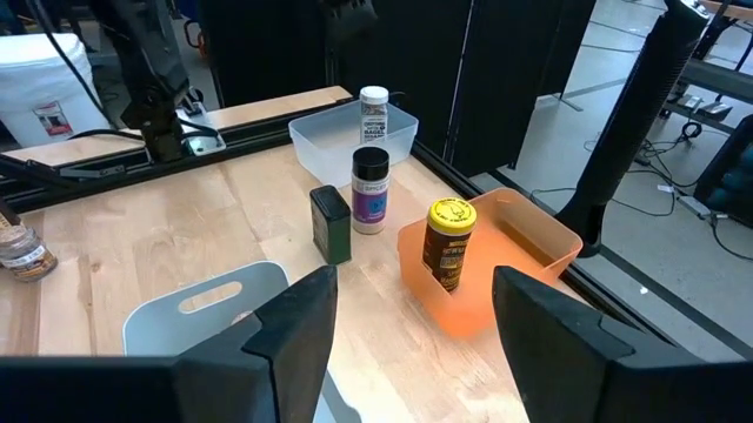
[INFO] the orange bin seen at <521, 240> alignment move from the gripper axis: 0.177 meters right, then 0.153 meters down
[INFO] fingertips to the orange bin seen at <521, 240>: 0.428 meters
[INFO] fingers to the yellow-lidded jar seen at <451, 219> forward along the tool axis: 0.258 meters
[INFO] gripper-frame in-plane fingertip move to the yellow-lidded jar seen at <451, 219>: 0.062 meters right, then 0.084 meters down
